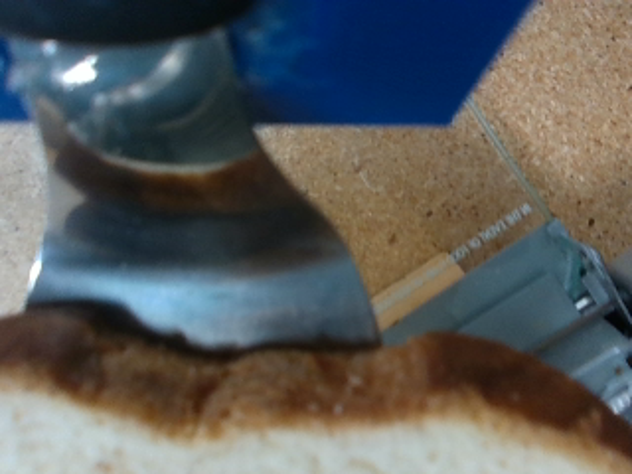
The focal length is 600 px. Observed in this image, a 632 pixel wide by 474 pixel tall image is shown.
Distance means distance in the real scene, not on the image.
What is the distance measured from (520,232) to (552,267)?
0.43 inches

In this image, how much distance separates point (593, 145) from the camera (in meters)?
0.20

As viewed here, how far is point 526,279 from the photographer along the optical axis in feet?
0.47

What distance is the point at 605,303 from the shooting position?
0.456 feet

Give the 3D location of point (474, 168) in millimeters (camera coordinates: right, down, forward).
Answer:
(50, -22, 203)

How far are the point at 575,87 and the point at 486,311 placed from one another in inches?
3.81

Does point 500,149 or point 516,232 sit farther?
point 500,149

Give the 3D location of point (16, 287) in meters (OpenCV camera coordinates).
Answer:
(-0.105, 0.018, 0.207)

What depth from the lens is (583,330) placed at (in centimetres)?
14.0

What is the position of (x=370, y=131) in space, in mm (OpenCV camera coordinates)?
(15, -34, 197)

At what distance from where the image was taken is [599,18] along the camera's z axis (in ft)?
0.63

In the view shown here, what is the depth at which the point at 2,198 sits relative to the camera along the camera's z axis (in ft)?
0.65

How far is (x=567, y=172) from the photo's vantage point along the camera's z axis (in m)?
0.21

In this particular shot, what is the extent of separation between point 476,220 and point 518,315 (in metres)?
0.07

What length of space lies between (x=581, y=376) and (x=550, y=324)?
1.3 centimetres

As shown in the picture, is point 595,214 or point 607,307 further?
point 595,214

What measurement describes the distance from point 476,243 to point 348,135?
0.228 feet

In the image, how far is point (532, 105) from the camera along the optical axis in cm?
19.9

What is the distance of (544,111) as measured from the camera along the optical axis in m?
0.20
